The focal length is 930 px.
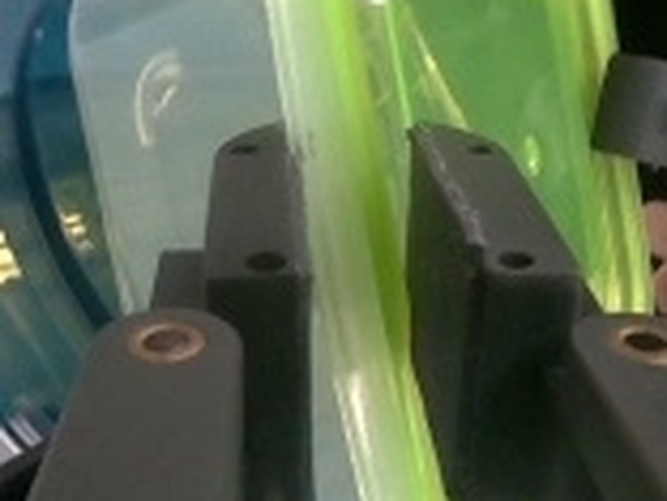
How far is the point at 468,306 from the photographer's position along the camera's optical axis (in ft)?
0.284

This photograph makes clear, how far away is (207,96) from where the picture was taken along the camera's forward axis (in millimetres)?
145

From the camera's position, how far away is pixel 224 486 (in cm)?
6.1

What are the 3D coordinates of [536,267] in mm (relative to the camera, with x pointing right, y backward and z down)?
(18, -85, 1)

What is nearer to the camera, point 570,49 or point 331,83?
point 331,83

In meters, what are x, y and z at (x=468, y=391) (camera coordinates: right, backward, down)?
(0.013, -0.089, 0.013)

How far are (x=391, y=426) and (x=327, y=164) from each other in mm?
31

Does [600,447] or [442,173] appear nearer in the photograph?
[600,447]

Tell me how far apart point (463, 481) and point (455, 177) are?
3.2cm

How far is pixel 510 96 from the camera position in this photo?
0.213m

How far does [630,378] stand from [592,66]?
16.2 cm

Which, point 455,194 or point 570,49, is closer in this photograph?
point 455,194

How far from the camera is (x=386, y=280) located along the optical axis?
10.5 cm

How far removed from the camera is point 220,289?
7.9cm

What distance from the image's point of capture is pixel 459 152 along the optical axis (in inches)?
4.22

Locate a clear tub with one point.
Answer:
[177, 53]

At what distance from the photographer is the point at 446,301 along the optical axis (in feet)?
0.305
